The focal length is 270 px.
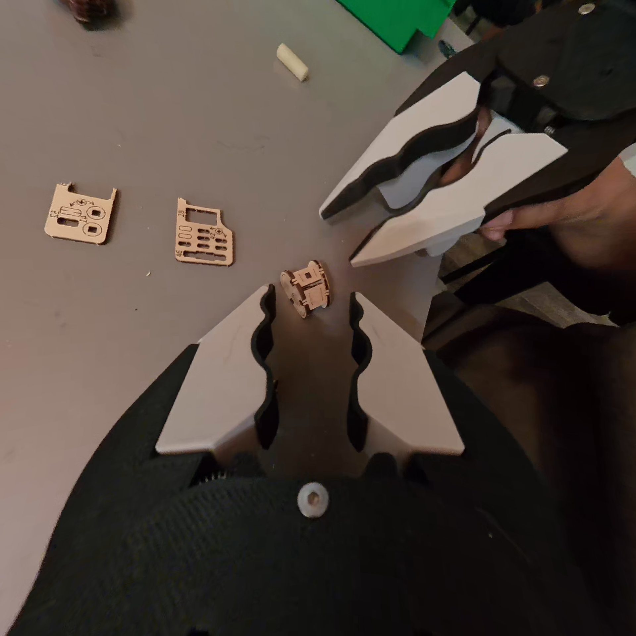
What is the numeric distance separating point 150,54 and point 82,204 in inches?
4.59

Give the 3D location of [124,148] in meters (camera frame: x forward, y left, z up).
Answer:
(0.144, 0.104, 0.091)

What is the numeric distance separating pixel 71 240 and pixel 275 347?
4.21 inches

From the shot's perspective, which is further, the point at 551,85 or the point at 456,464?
the point at 551,85

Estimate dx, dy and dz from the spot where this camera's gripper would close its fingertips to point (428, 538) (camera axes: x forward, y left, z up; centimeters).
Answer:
(-10.7, -1.9, -5.2)

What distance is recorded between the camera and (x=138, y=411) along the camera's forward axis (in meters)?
0.071

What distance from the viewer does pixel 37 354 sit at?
10.8cm

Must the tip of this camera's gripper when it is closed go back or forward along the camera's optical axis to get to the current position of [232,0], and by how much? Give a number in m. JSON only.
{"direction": "forward", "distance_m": 0.052}

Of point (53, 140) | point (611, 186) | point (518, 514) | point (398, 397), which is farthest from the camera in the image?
point (611, 186)

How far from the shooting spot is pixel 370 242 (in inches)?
5.37

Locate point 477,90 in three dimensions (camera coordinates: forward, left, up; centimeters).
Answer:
(13.4, -8.0, 11.4)

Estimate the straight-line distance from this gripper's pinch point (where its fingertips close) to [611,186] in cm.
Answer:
20.4

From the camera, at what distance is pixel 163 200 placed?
14.5 centimetres

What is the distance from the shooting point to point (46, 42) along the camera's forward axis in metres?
0.142

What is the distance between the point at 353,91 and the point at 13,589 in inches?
13.79

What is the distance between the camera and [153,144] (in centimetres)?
15.1

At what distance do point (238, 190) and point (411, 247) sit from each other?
109mm

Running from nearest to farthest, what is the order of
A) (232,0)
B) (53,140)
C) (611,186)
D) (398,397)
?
(398,397) < (53,140) < (611,186) < (232,0)

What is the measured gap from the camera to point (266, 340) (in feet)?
0.344

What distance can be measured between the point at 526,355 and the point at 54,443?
0.898 feet

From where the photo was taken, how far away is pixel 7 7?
0.139m

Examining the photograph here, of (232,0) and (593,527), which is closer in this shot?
(593,527)

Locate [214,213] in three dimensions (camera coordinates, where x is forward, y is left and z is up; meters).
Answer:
(0.154, 0.059, 0.060)

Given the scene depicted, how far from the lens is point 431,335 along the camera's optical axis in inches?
8.99

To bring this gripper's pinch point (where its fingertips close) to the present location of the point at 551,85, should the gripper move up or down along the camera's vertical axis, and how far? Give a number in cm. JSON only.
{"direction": "up", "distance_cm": 9.0}

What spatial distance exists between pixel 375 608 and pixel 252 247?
0.503 feet
